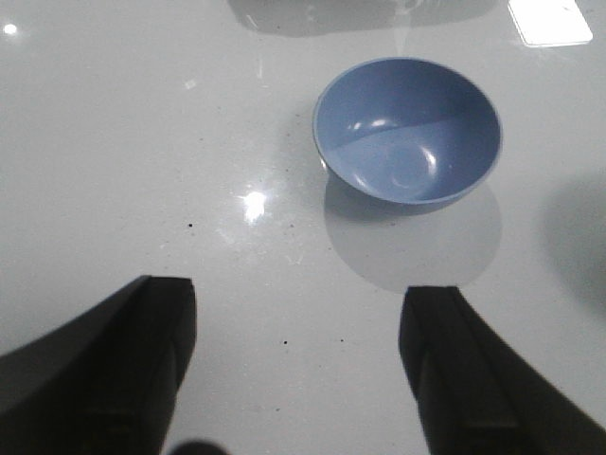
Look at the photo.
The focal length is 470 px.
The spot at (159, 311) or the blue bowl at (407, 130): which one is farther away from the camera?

The blue bowl at (407, 130).

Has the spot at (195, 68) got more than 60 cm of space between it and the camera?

No.

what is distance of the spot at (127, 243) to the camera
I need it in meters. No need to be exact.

Roughly 0.35 m.

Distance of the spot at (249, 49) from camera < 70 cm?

Yes.

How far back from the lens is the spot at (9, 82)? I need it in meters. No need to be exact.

Roughly 0.42 m.

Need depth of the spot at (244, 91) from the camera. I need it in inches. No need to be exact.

Roughly 16 in.

